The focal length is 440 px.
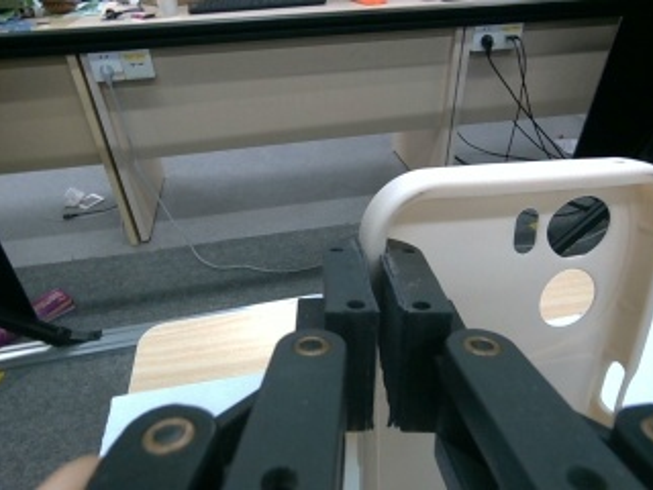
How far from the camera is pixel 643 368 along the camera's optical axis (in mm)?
344

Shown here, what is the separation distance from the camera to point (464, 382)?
0.064m

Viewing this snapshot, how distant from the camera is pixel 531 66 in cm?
155.2

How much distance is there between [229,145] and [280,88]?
0.911 ft

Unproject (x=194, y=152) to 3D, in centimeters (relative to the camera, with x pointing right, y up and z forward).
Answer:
(-47.1, 33.4, 159.6)

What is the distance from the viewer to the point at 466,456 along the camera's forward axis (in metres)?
0.069

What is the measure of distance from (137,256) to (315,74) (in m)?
0.923

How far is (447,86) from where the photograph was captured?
5.179ft

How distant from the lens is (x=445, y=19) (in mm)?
1014

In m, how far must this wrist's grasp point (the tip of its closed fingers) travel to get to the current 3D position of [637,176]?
0.093

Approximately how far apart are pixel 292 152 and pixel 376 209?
230.3cm

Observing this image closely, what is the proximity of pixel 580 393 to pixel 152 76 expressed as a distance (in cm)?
151.0

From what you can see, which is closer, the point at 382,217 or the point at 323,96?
the point at 382,217

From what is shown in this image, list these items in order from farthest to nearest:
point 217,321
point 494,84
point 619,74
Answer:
1. point 494,84
2. point 619,74
3. point 217,321

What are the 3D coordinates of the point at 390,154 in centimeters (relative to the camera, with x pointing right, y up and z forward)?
(33.4, 46.9, 228.9)

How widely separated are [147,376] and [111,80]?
1269mm

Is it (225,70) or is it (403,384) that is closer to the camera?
(403,384)

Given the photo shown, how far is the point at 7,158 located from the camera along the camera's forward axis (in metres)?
1.447

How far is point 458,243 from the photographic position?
0.137 m

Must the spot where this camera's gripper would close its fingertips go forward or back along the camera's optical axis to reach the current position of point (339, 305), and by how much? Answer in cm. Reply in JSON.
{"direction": "back", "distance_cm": 3.3}

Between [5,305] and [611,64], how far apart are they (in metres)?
1.776

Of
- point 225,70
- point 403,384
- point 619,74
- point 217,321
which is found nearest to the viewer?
point 403,384

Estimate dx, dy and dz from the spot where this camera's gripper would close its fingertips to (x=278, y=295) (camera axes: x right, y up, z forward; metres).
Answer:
(-0.168, -0.158, 1.354)

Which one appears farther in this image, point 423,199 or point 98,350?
point 98,350

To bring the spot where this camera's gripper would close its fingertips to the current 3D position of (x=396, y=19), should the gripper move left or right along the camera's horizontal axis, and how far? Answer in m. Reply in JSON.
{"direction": "right", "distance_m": 0.149}

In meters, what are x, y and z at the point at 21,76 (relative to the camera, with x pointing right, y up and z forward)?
(-0.904, 0.500, 1.315)

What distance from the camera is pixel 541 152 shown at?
204.2cm
